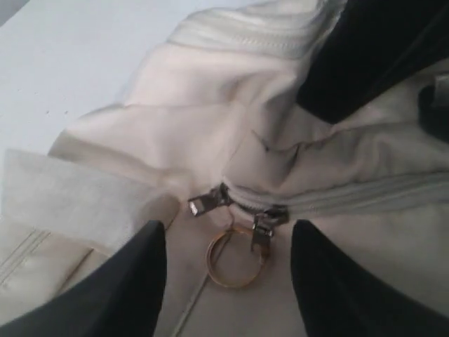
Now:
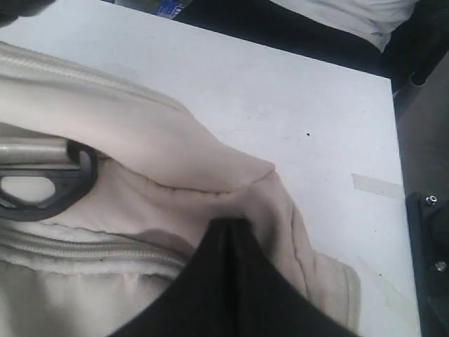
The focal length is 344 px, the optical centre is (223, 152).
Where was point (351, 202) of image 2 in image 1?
out of view
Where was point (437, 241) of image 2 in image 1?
out of view
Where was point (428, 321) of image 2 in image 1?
out of view
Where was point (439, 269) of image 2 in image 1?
out of view
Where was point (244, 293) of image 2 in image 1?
on the gripper
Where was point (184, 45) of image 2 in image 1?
out of view
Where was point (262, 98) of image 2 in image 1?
out of view
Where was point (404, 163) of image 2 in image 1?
out of view
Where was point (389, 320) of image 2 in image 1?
out of view
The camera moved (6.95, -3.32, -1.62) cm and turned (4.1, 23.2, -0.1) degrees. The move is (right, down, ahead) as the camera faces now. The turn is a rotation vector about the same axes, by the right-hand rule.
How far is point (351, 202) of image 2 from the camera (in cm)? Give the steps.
In image 1: out of view, so can't triangulate
Depth: about 36.3 cm
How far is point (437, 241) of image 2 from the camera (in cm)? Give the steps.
In image 1: out of view, so can't triangulate
Depth: about 32.9 cm
